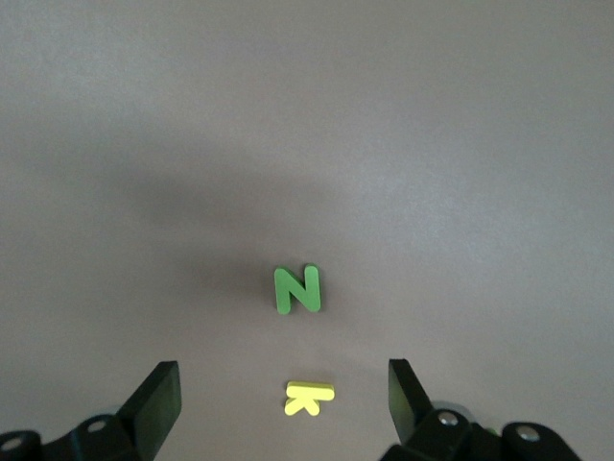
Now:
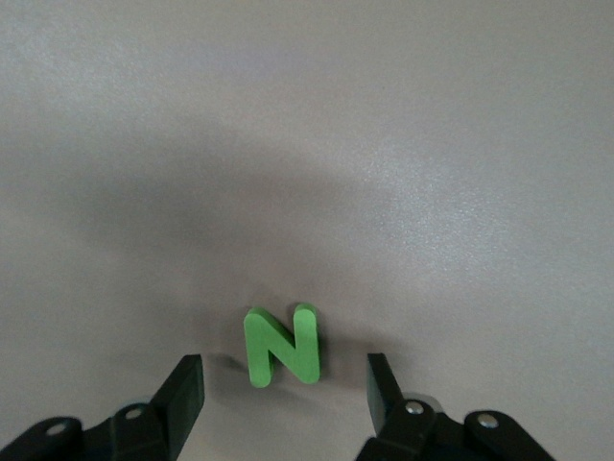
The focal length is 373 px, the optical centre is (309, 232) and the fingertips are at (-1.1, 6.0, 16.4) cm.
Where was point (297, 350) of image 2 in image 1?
[307, 291]
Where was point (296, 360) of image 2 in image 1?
[306, 297]
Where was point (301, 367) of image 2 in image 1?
[309, 302]
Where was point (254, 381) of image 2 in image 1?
[280, 311]
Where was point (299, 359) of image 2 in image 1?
[308, 297]
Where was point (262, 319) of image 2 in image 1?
[285, 272]
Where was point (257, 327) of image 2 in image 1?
[282, 276]
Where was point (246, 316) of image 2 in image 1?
[274, 270]
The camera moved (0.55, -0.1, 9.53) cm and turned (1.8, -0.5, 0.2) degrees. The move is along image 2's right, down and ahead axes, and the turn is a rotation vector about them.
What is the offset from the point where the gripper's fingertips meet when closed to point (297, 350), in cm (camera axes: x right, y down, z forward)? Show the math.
In image 1: (307, 291)
Lens distortion: small
Without the rotation = (307, 291) rotated by (-1.8, 0.5, -0.2) degrees = (310, 303)
Disparity in y = 303 - 350 = -47 px
Pixels from centre = 303 - 232 = 71 px
Depth = (focal length × move down - pixels from centre × move ahead) / disparity = (373 × (-0.1) - 71 × 9.53) / (-47) = (-37.3 - 676.63) / (-47) = -713.93 / (-47) = 15.2 cm
Right of the camera = (x - centre x) × depth / focal length = (297 - 309) × 15.2 / 373 = -0.5 cm
Down from the camera = (y - centre y) × depth / focal length = (350 - 232) × 15.2 / 373 = 4.8 cm
From the fingertips = (right, down, depth) - fingertips = (-0.5, 4.8, 15.2) - (-1.1, 6.0, 16.4) = (0.6, -1.2, -1.2) cm
Would the fingertips close on that exact spot? maybe
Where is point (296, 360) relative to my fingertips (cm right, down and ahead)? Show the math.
In image 1: (306, 297)
Lens distortion: small
Without the rotation = (306, 297) rotated by (-1.8, 0.5, -0.2) degrees = (309, 309)
Disparity in y = 309 - 360 = -51 px
Pixels from centre = 309 - 232 = 77 px
Depth = (focal length × move down - pixels from centre × move ahead) / disparity = (373 × (-0.1) - 77 × 9.53) / (-51) = (-37.3 - 733.81) / (-51) = -771.11 / (-51) = 15.1 cm
Right of the camera = (x - centre x) × depth / focal length = (296 - 309) × 15.1 / 373 = -0.5 cm
Down from the camera = (y - centre y) × depth / focal length = (360 - 232) × 15.1 / 373 = 5.2 cm
From the fingertips = (right, down, depth) - fingertips = (-0.5, 5.2, 15.1) - (-1.1, 6.0, 16.4) = (0.6, -0.8, -1.3) cm
Would the fingertips close on that exact spot? yes
